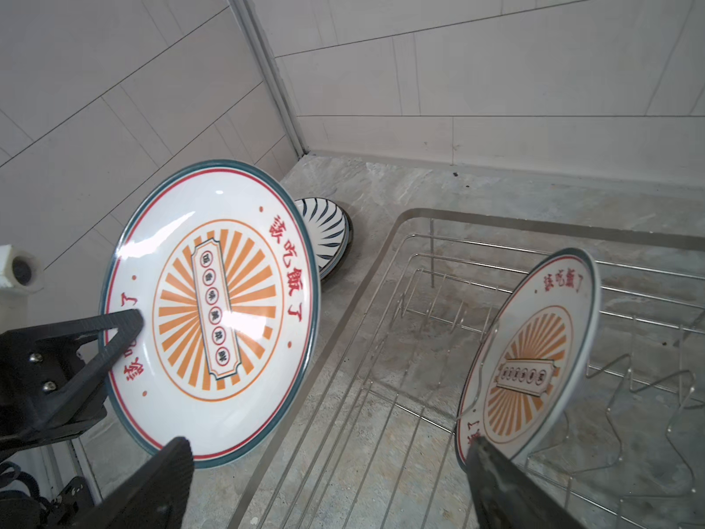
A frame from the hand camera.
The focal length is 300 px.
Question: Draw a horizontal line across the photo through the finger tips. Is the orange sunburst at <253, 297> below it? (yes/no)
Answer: No.

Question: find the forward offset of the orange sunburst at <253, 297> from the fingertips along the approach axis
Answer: Approximately 102mm.

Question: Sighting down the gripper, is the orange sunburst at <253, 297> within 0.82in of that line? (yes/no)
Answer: No.

